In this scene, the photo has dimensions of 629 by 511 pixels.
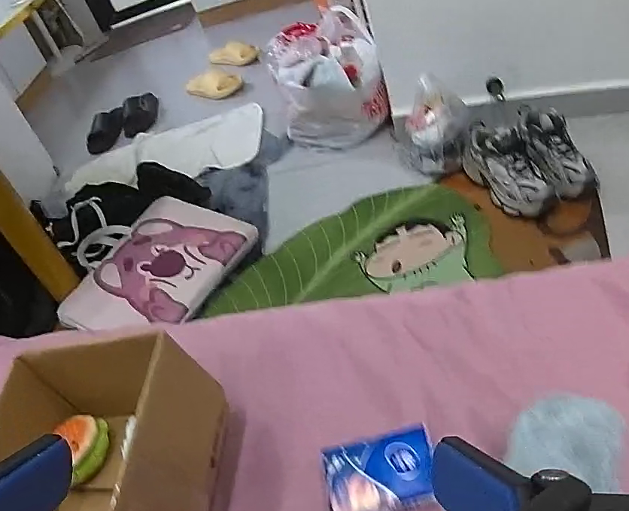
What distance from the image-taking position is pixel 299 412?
392 mm

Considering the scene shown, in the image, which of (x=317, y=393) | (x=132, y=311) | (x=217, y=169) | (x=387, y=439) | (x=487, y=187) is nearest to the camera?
(x=387, y=439)

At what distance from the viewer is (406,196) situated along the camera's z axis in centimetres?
120.9

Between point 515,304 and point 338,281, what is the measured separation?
692 mm

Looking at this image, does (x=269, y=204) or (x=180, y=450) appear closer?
(x=180, y=450)

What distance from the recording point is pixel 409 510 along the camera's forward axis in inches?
12.48

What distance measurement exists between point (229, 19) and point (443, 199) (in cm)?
162.7

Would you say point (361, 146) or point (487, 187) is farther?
point (361, 146)

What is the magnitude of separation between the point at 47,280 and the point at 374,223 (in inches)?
27.75

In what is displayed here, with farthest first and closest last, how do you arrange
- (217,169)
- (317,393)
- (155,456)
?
(217,169)
(317,393)
(155,456)

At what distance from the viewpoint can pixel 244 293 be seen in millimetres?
1117

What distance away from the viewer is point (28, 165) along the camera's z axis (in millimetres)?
1604

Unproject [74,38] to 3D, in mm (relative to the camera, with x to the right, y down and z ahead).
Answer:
(-1275, -1222, 2721)

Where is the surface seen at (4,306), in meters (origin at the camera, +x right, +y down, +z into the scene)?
(-0.694, 0.106, 1.119)

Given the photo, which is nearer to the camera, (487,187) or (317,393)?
(317,393)

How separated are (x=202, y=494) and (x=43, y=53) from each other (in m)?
2.895

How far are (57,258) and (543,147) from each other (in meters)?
1.031

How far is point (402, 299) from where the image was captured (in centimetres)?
43.8

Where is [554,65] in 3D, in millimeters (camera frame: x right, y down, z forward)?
(580, -457, 1202)

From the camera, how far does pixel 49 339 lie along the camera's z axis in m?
0.515

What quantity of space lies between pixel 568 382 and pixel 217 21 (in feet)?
7.823

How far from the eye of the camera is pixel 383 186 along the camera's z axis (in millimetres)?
1263

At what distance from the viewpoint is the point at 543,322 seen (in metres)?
0.383
